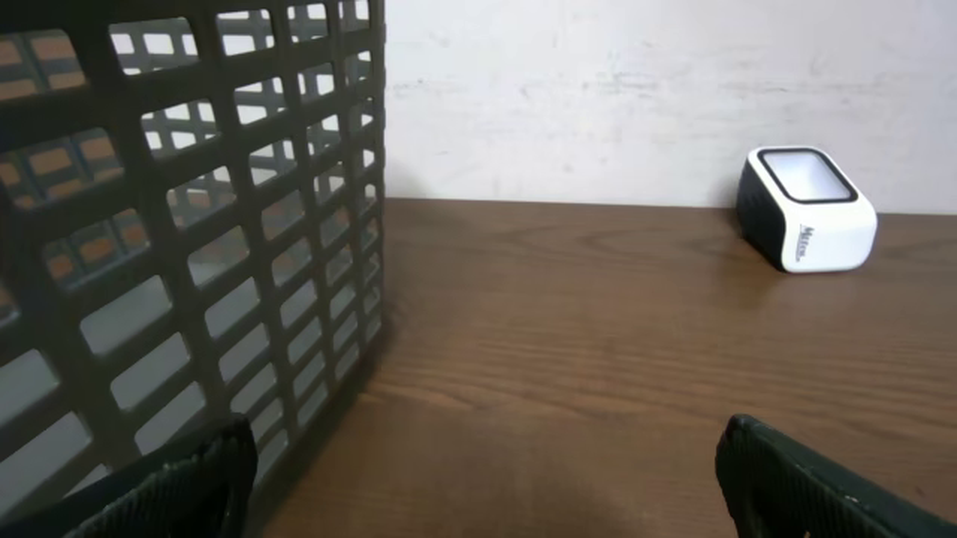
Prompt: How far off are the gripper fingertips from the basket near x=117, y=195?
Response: 11.8 centimetres

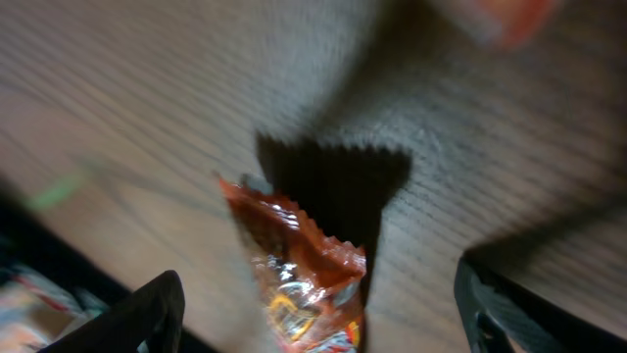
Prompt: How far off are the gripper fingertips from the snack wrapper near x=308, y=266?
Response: 0.7 centimetres

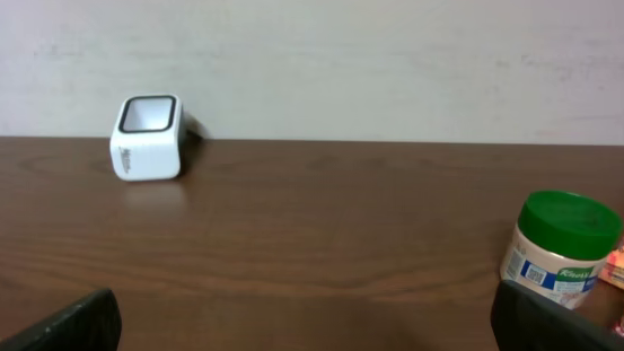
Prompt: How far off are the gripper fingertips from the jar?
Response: 27.0 centimetres

